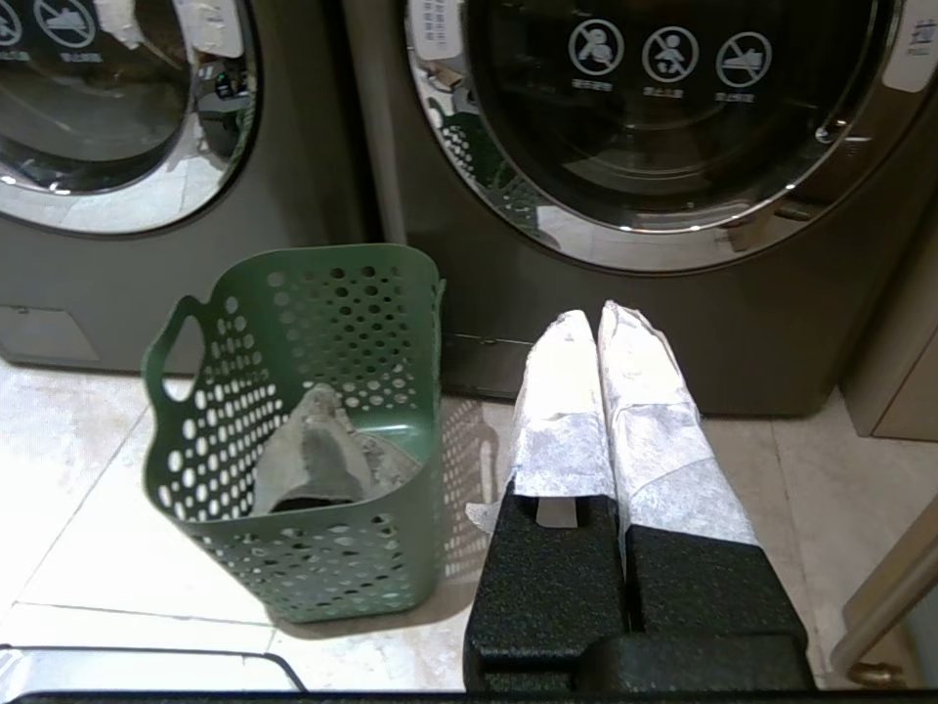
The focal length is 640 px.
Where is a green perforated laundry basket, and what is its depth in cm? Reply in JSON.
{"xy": [320, 314], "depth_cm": 86.9}
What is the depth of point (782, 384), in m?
0.946
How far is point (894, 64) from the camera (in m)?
0.626
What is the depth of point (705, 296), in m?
0.837
